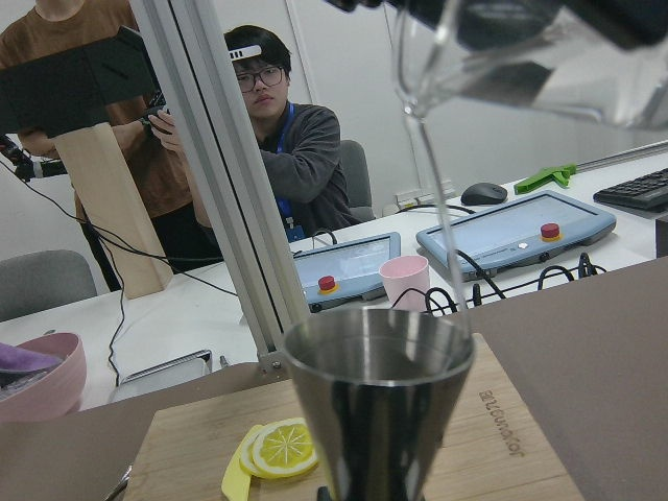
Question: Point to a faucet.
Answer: I don't see any faucet in this image.

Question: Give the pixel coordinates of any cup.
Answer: x=501, y=63

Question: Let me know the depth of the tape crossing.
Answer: I can't find the tape crossing in this picture.

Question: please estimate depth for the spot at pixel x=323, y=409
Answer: That's 12.6 cm.

